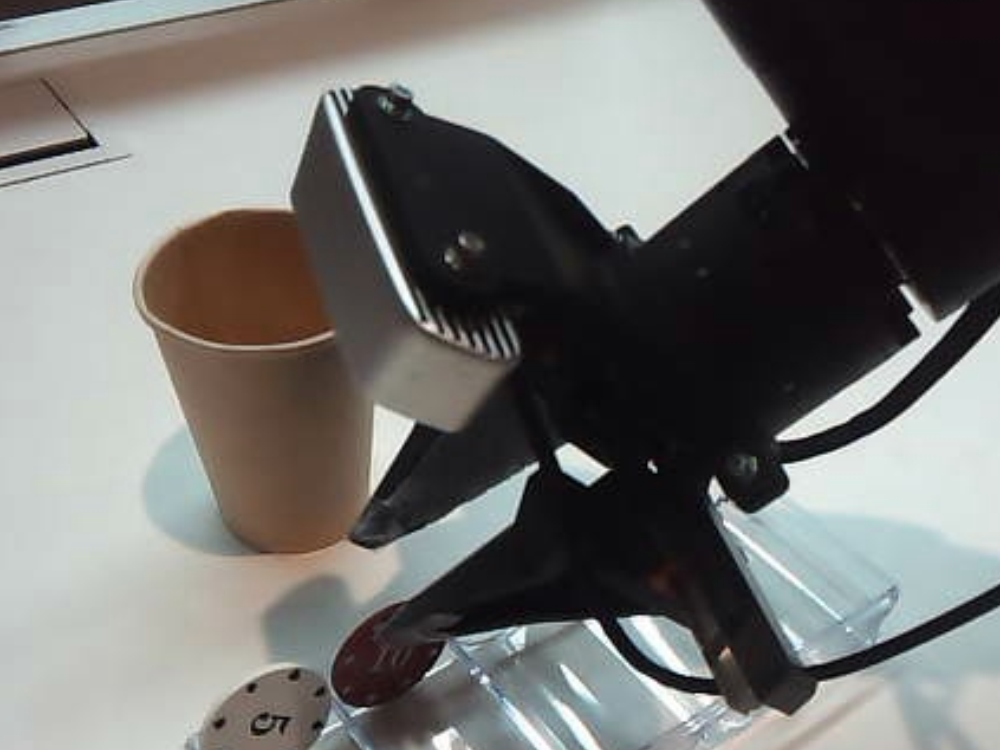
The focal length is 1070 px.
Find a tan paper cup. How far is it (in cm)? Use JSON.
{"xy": [275, 408], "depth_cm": 30.7}
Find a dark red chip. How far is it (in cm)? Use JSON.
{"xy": [374, 673], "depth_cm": 30.6}
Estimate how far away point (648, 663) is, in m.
0.32
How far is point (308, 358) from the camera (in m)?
0.30
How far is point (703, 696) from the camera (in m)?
0.33
